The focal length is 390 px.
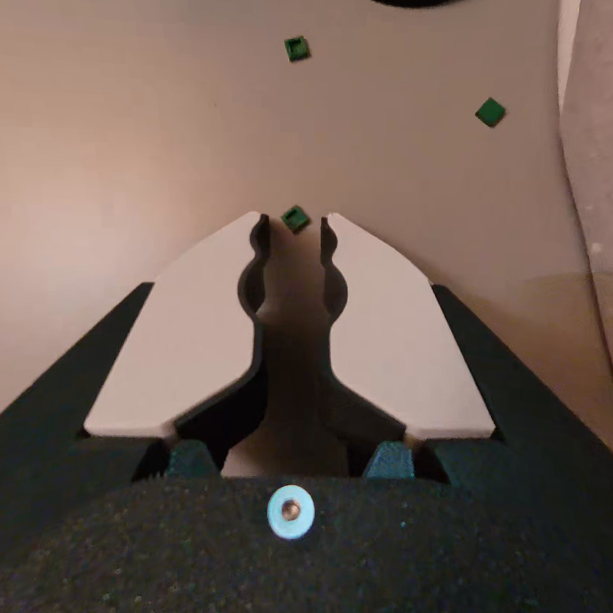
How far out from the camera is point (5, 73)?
0.460 ft

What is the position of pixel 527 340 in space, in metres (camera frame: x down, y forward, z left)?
(0.010, 0.146, -0.081)

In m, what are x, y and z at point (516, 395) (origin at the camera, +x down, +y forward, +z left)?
(0.015, 0.073, -0.037)

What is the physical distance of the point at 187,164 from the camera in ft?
0.468

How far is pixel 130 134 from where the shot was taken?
142 millimetres

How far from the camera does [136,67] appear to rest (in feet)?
0.458

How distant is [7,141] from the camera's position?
0.467 ft

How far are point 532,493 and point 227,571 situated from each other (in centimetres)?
4.3

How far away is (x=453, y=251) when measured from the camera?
144mm

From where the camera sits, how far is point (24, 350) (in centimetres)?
14.8

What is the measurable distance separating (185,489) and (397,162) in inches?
5.06

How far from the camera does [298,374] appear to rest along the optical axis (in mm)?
148

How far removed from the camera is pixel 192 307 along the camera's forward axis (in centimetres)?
8.7

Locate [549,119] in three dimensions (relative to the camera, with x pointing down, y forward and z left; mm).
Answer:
(-73, 140, -93)
